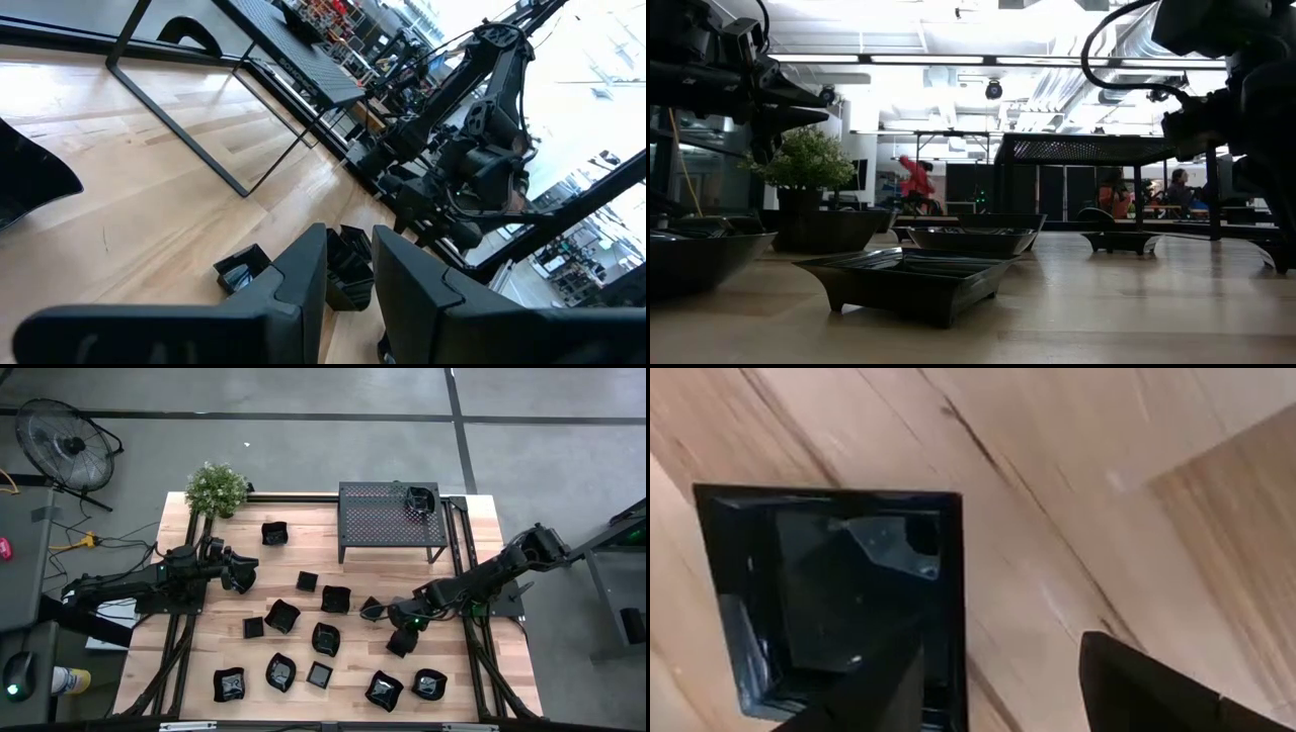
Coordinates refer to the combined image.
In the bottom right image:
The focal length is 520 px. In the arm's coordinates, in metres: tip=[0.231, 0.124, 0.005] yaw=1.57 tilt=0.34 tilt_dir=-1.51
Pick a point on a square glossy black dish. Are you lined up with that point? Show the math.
Square glossy black dish: at (837, 601)
Going straight down, the gripper lands at: (1026, 622)
Error right in the image ~ -0.047 m
Error up in the image ~ 0.000 m
Image right, in the arm's axes = (cos(yaw), sin(yaw)) = (cos(1.57), sin(1.57)) = (0.001, 1.000)
Image up, in the arm's axes = (-sin(yaw), cos(yaw)) = (-1.000, 0.001)
Move = error right * image right + error up * image up = -0.047 * (0.001, 1.000) + 0.000 * (-1.000, 0.001) = (0.000, -0.047) m
New position = tip + move = (0.231, 0.124) + (0.000, -0.047) = (0.231, 0.077) m
Distance to move = sqrt(0.000**2 + (-0.047)**2) = 0.047 m
Lined up (within 0.02 m)? 0.047 >= 0.02, so no
